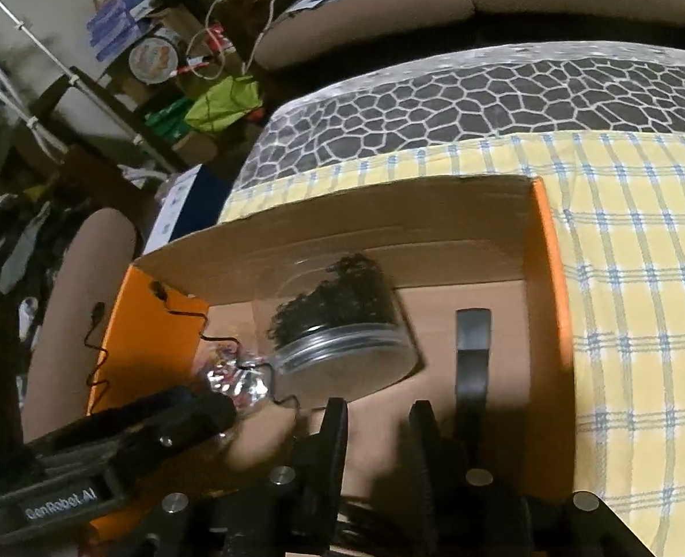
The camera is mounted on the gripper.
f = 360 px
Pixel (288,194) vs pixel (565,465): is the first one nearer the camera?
no
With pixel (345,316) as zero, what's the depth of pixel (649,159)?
35 millimetres
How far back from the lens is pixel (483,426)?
171 millimetres
